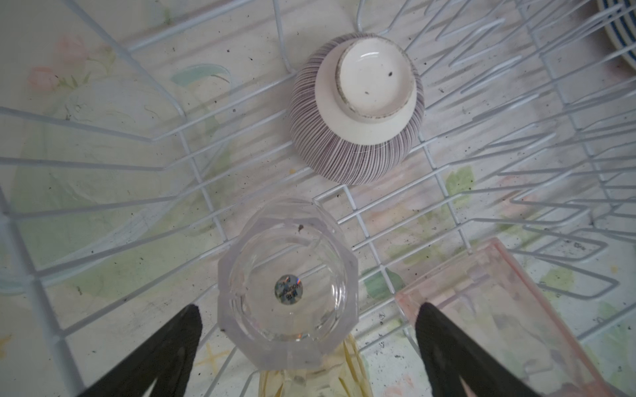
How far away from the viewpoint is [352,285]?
0.100 meters

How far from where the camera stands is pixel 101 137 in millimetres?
208

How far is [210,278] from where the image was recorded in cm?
20.8

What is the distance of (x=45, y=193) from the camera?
0.665 feet

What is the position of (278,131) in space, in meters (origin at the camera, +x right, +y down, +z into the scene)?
(-0.031, -0.055, 0.218)

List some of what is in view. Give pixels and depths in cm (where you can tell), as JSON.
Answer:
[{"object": "clear tumbler", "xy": [287, 292]}, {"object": "bowl", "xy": [358, 113], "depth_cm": 13.6}]

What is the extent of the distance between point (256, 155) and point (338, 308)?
6.11 inches

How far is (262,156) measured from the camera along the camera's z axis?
0.617 feet

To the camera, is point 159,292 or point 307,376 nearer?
point 307,376

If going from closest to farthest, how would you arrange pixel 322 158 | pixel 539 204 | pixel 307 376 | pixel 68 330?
pixel 307 376 < pixel 322 158 < pixel 68 330 < pixel 539 204

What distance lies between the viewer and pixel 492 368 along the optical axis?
62 millimetres

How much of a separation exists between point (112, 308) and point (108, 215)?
3.08 inches

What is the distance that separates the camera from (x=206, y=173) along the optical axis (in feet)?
0.695

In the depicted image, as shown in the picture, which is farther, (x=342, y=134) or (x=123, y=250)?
(x=123, y=250)

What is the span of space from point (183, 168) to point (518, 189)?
335 mm

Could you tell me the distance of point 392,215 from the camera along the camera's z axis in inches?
8.65

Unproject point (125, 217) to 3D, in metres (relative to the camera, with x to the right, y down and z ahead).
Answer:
(-0.170, 0.023, 0.206)
